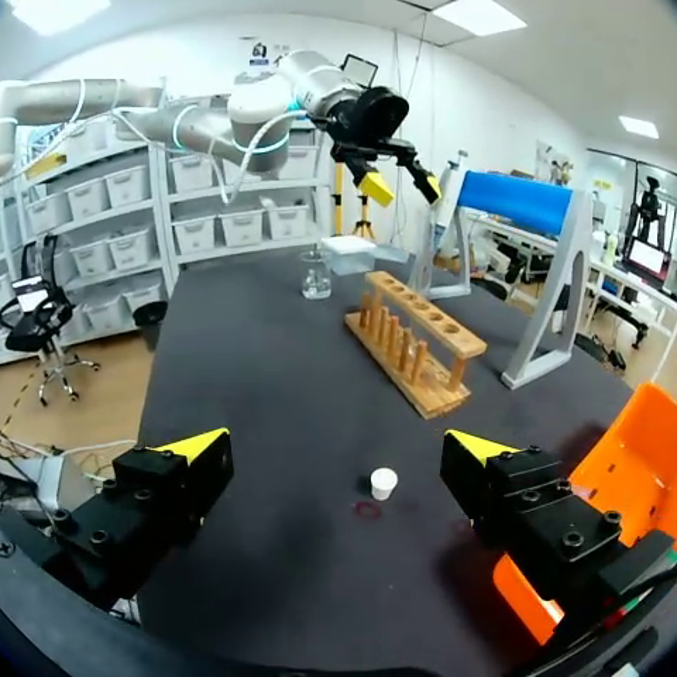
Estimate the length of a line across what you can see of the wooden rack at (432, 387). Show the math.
True size ~ 10.3 cm
Edges: (388, 373), (437, 308)
Size in the image = sqrt((437 - 388)**2 + (373 - 308)**2) = 81 px
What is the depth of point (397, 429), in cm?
30.2
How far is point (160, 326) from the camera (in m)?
1.58
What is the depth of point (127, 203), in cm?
143.9
